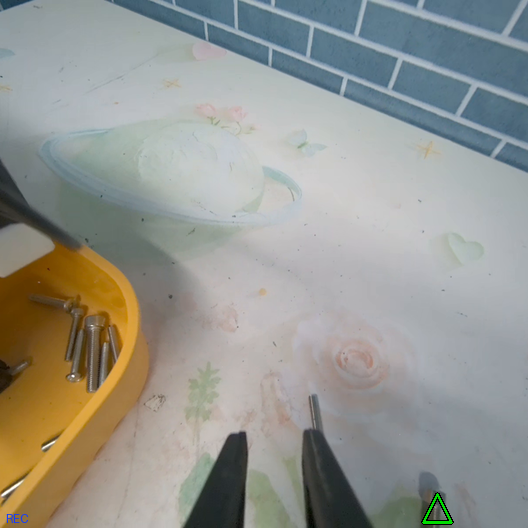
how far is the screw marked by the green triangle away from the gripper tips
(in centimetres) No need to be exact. 15 centimetres
